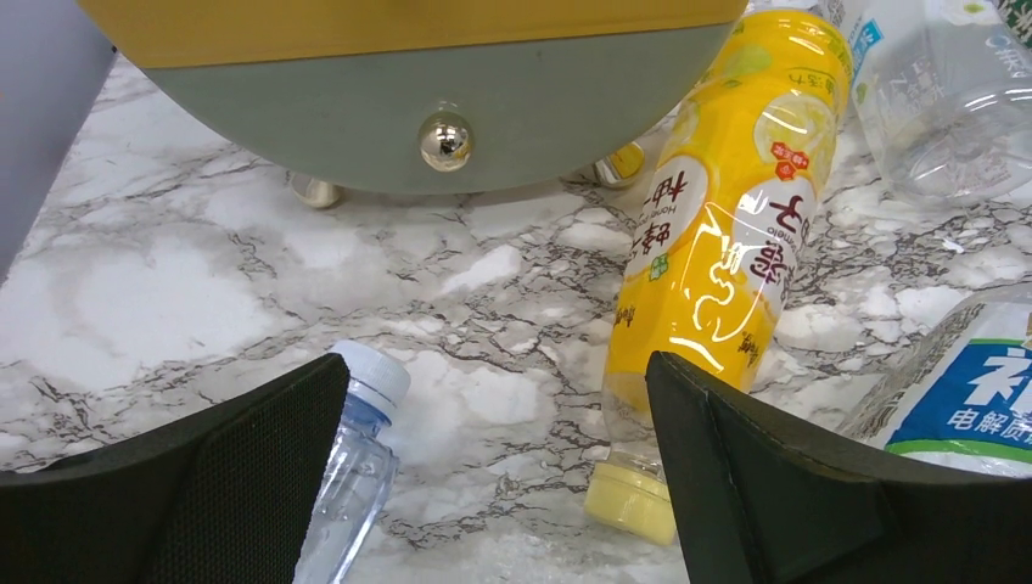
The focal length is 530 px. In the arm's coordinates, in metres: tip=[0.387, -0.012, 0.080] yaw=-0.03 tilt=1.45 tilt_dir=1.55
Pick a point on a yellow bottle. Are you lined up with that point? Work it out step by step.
Yellow bottle: pixel (742, 169)
Going straight down, the gripper lands at: (514, 439)
Gap right in the image ≈ 0.087 m
Gap up in the image ≈ 0.075 m
Image right, in the arm's axes = (cos(yaw), sin(yaw)) = (cos(-0.03), sin(-0.03)) = (1.000, -0.030)
Image up, in the arm's axes = (-sin(yaw), cos(yaw)) = (0.030, 1.000)
Move = gap right × image right + gap up × image up = 0.087 × (1.000, -0.030) + 0.075 × (0.030, 1.000) = (0.089, 0.072) m
Target = tip + move = (0.387, -0.012) + (0.089, 0.072) = (0.476, 0.060) m
Distance to move = √(0.089² + 0.072²) = 0.114 m
Lined up (within 0.02 m)? 0.114 ≥ 0.02, so no
